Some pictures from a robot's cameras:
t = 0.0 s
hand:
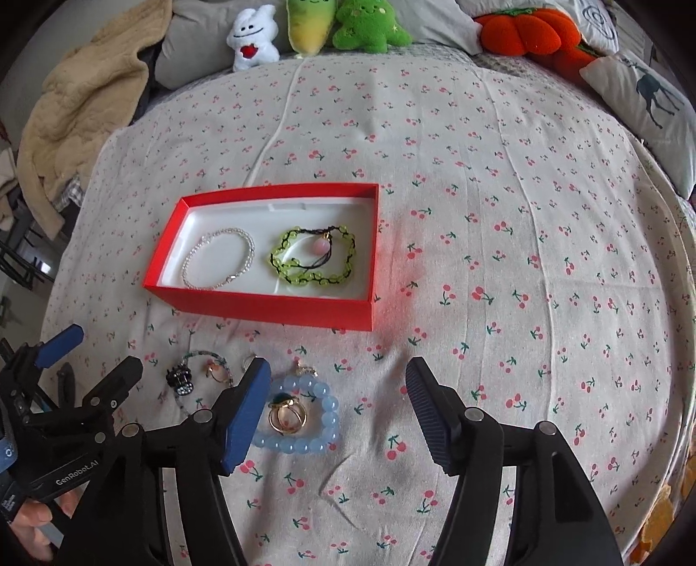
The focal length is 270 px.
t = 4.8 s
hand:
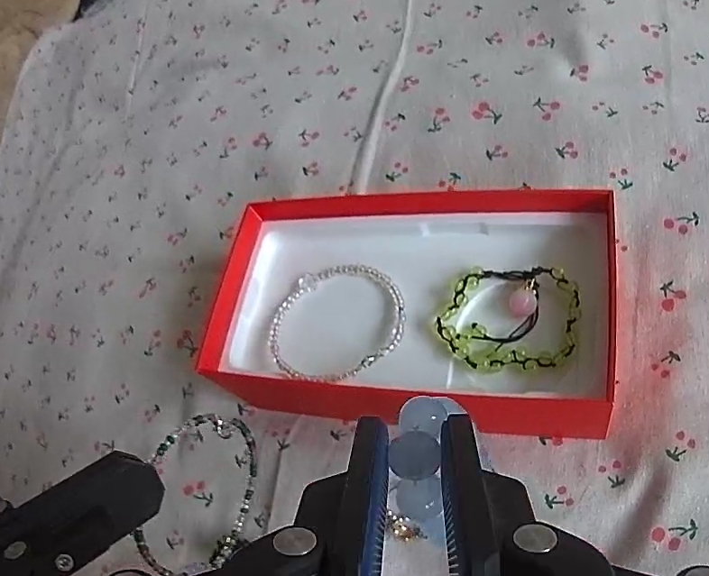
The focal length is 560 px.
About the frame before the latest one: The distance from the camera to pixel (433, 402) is 8 cm.
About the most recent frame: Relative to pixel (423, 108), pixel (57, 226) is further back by 13 cm.
